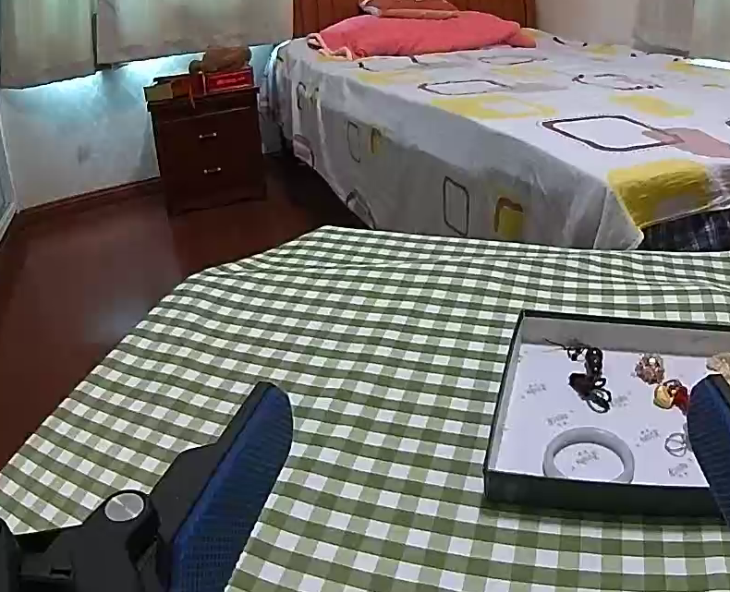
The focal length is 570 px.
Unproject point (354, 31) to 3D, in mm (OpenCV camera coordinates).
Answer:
(-79, -1075, 2161)

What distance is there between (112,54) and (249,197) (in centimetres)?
87.6

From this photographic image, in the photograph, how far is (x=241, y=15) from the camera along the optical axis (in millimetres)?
2239

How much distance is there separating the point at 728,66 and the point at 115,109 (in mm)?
2570

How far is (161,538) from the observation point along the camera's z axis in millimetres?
79

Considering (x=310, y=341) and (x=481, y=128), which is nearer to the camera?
(x=310, y=341)

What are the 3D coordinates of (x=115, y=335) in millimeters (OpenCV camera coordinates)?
(-727, 127, 1530)

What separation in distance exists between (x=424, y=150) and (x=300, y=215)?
41.84 inches

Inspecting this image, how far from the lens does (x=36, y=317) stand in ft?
5.35

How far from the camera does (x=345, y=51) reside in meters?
2.06

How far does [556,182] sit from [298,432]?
57.9 cm

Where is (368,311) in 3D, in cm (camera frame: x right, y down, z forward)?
(0.3, 1.7, 61.4)

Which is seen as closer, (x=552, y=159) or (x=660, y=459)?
(x=660, y=459)

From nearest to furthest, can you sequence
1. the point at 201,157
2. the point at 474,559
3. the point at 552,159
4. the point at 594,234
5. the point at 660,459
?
the point at 474,559 → the point at 660,459 → the point at 594,234 → the point at 552,159 → the point at 201,157

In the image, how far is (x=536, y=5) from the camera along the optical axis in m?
2.72

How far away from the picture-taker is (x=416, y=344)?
55.3cm

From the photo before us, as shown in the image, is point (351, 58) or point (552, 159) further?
point (351, 58)

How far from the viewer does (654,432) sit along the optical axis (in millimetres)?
405

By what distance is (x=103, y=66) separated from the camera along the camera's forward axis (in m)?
2.11

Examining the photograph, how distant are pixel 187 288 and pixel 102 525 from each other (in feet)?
2.08

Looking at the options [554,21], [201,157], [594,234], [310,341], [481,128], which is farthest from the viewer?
[554,21]

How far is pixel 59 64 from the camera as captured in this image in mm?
1999

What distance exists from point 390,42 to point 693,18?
1218 millimetres
